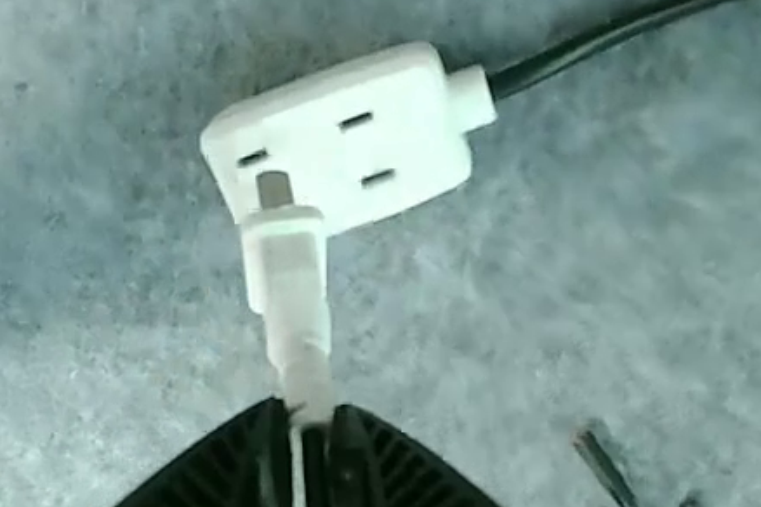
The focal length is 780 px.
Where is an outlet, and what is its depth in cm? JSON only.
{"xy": [363, 134], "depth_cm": 15.6}
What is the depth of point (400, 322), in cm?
19.0
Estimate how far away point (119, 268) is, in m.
0.190
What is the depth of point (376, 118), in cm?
15.4
